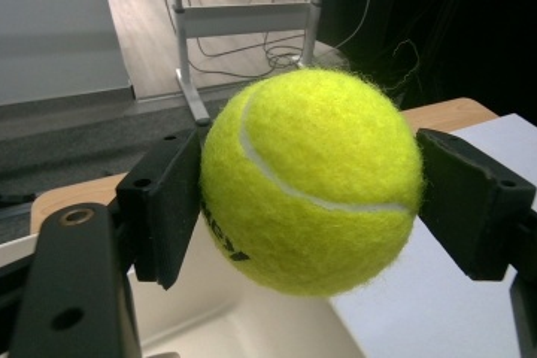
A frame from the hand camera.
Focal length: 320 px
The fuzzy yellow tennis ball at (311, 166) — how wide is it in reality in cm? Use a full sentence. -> The fuzzy yellow tennis ball at (311, 166) is roughly 5.2 cm across.
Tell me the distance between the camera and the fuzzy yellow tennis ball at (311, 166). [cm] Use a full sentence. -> Measured from the camera, the fuzzy yellow tennis ball at (311, 166) is 6.3 cm away.
